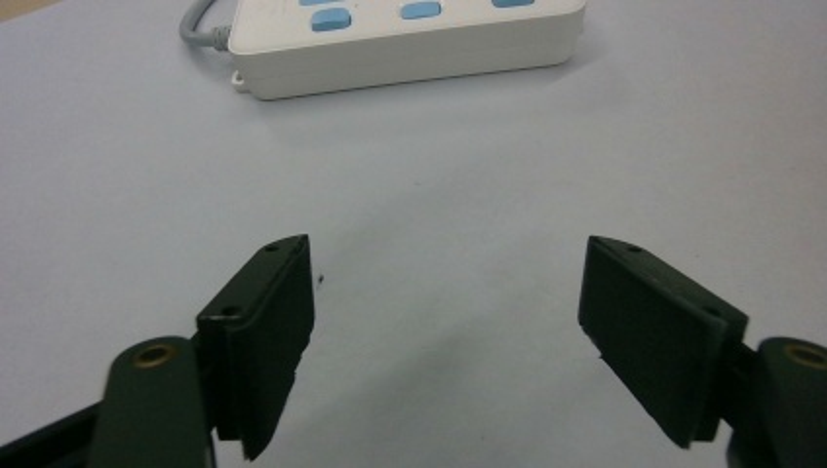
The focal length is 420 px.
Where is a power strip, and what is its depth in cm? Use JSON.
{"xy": [410, 38], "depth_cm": 18.8}
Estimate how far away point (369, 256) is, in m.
0.162
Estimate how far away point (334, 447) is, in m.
0.128
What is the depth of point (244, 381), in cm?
6.7
